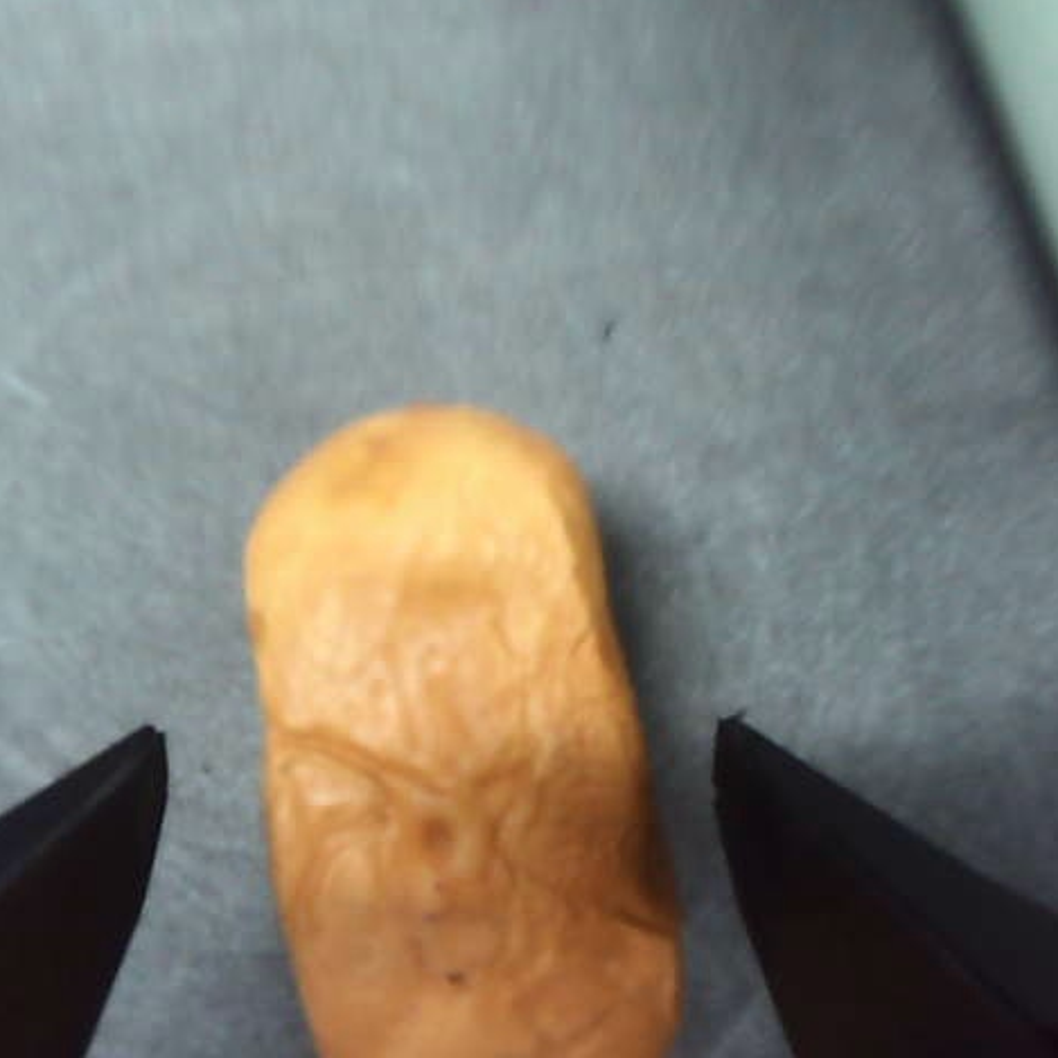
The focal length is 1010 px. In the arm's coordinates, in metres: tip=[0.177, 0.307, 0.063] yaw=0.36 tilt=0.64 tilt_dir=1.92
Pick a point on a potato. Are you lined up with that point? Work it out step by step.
Potato: at (459, 743)
Spot straight below the gripper: (447, 757)
Gap right in the image ≈ 0.000 m
Gap up in the image ≈ 0.001 m
Image right, in the arm's axes = (cos(yaw), sin(yaw)) = (cos(0.36), sin(0.36)) = (0.936, 0.352)
Image up, in the arm's axes = (-sin(yaw), cos(yaw)) = (-0.352, 0.936)
Move = gap right · image right + gap up · image up = 0.000 · (0.936, 0.352) + 0.001 · (-0.352, 0.936) = (0.000, 0.001) m
New position = tip + move = (0.177, 0.307) + (0.000, 0.001) = (0.177, 0.308) m
Length of the move = √(0.000² + 0.001²) = 0.001 m
Lined up (within 0.02 m)? 0.001 < 0.02, so yes
